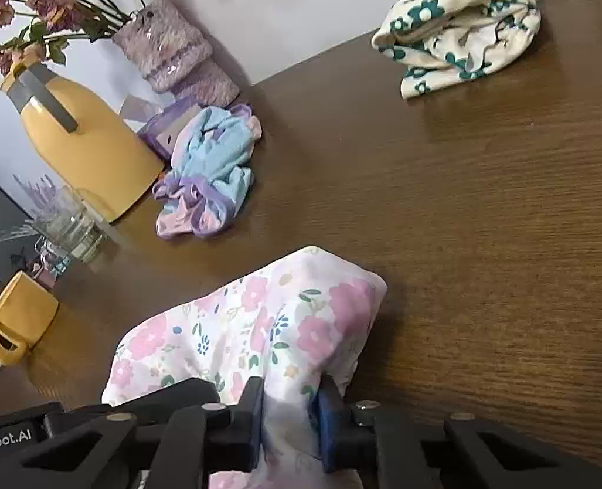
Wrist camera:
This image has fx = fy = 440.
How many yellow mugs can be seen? Just one
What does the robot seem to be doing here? It seems to be picking up or handling a piece of cloth on a table.
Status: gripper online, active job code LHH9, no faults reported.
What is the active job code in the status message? The active job code is LHH9.
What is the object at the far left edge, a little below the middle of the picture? It is a yellow mug.
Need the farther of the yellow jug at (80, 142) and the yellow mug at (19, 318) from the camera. yellow jug
